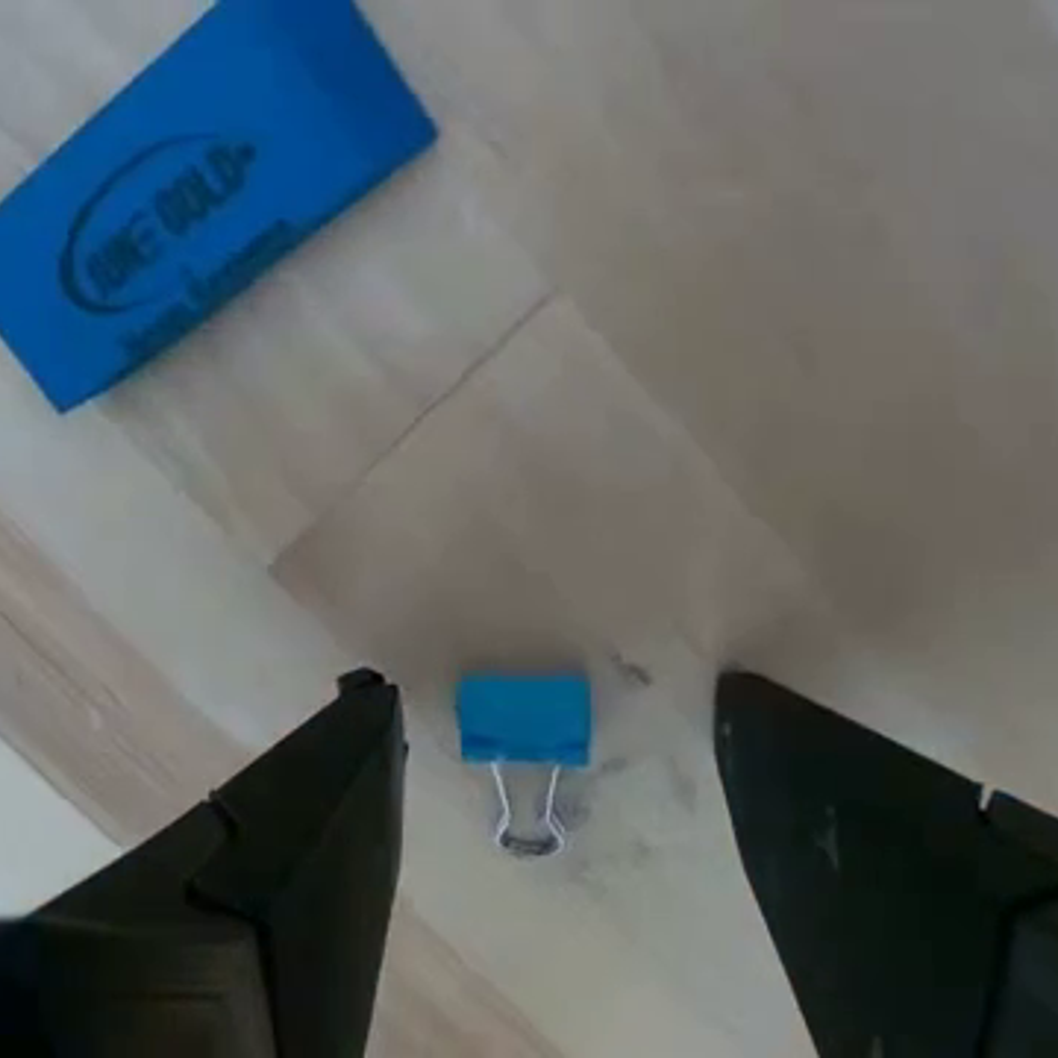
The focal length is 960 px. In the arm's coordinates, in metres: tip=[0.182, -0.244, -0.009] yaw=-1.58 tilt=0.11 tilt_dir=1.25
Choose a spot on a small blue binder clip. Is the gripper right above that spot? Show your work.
Small blue binder clip: at (524, 724)
Going straight down, the gripper lands at: (557, 704)
Gap right in the image ≈ -0.003 m
Gap up in the image ≈ -0.002 m
Image right, in the arm's axes = (cos(yaw), sin(yaw)) = (cos(-1.58), sin(-1.58)) = (-0.009, -1.000)
Image up, in the arm's axes = (-sin(yaw), cos(yaw)) = (1.000, -0.009)
Move = gap right × image right + gap up × image up = -0.003 × (-0.009, -1.000) + (-0.002) × (1.000, -0.009) = (-0.002, 0.003) m
Target = tip + move = (0.182, -0.244) + (-0.002, 0.003) = (0.180, -0.241) m
Length of the move = √((-0.002)² + 0.003²) = 0.004 m
Lined up (within 0.02 m)? 0.004 < 0.02, so yes
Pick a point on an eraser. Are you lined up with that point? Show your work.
Eraser: at (195, 201)
Going straight down, the gripper lands at: (557, 704)
Gap right in the image ≈ -0.036 m
Gap up in the image ≈ 0.056 m
Image right, in the arm's axes = (cos(yaw), sin(yaw)) = (cos(-1.58), sin(-1.58)) = (-0.009, -1.000)
Image up, in the arm's axes = (-sin(yaw), cos(yaw)) = (1.000, -0.009)
Move = gap right × image right + gap up × image up = -0.036 × (-0.009, -1.000) + 0.056 × (1.000, -0.009) = (0.056, 0.035) m
Target = tip + move = (0.182, -0.244) + (0.056, 0.035) = (0.238, -0.209) m
Length of the move = √(0.056² + 0.035²) = 0.066 m
Lined up (within 0.02 m)? 0.066 ≥ 0.02, so no
